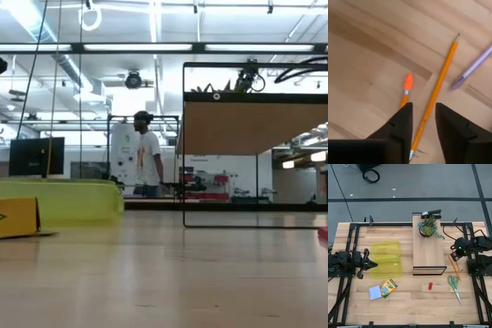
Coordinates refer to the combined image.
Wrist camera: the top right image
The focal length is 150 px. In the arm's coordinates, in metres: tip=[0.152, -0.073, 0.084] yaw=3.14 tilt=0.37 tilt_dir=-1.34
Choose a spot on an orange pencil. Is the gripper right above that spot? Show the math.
Orange pencil: pixel (436, 91)
Going straight down, the gripper lands at: (425, 95)
Error right in the image ≈ 0.016 m
Error up in the image ≈ 0.006 m
Image right, in the arm's axes = (cos(yaw), sin(yaw)) = (cos(3.14), sin(3.14)) = (-1.000, 0.002)
Image up, in the arm's axes = (-sin(yaw), cos(yaw)) = (-0.002, -1.000)
Move = error right × image right + error up × image up = 0.016 × (-1.000, 0.002) + 0.006 × (-0.002, -1.000) = (-0.016, -0.006) m
New position = tip + move = (0.152, -0.073) + (-0.016, -0.006) = (0.136, -0.079) m
Length of the move = √((-0.016)² + (-0.006)²) = 0.017 m
Lined up (within 0.02 m)? 0.017 < 0.02, so yes
